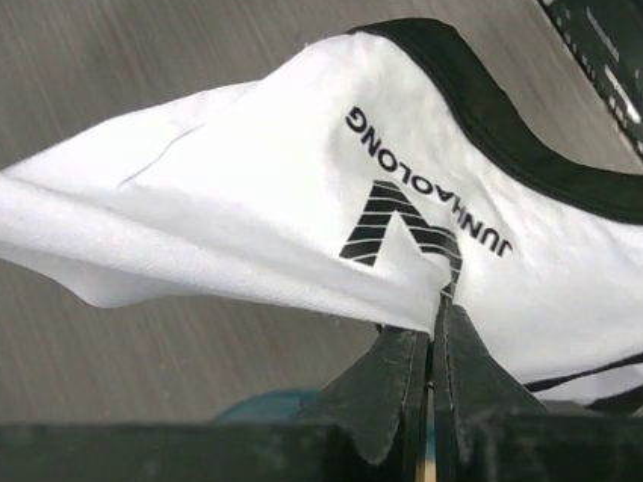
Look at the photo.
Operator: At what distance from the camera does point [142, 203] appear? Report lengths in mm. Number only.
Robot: 156
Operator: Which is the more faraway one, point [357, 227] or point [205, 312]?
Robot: point [205, 312]
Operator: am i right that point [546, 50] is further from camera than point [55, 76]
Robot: No.
